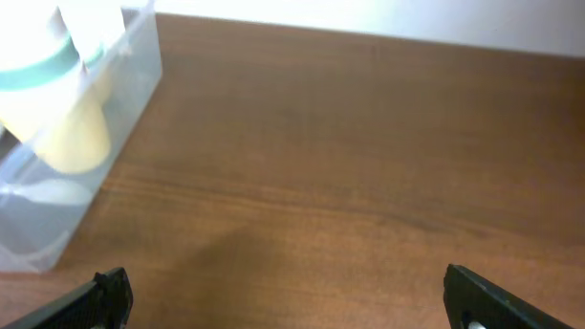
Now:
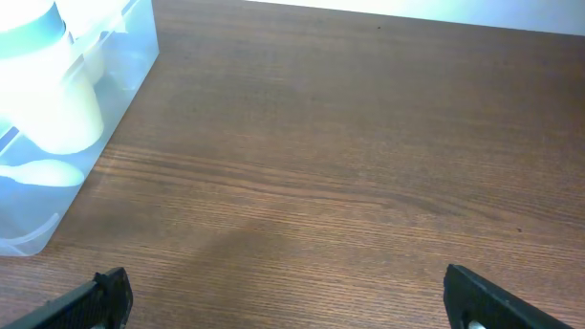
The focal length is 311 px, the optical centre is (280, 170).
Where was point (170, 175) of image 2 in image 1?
[173, 193]
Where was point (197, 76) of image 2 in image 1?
[199, 96]
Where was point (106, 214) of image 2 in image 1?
[112, 231]
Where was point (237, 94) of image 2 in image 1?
[237, 114]
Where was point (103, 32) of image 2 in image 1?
[112, 58]
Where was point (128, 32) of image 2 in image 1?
[135, 55]
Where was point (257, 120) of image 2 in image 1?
[256, 140]
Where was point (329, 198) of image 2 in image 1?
[324, 216]
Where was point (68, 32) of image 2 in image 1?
[81, 62]
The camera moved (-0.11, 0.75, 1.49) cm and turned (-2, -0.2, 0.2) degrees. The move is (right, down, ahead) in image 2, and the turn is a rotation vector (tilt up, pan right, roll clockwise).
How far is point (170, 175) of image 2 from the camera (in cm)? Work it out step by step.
Match in image 1: (173, 193)
Lens distortion: small
Corrected for the turn = (173, 193) rotated by (2, 0.2, -0.2) degrees = (174, 182)
Shift in y = 182 - 175 = 7 px, too small to triangulate
Depth: about 27.8 cm
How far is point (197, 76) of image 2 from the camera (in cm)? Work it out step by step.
Match in image 1: (199, 96)
Lens distortion: small
Corrected for the turn = (199, 96) rotated by (2, 0.2, -0.2) degrees = (199, 85)
Shift in y = 85 - 76 = 9 px, too small to triangulate
Depth: about 38.4 cm
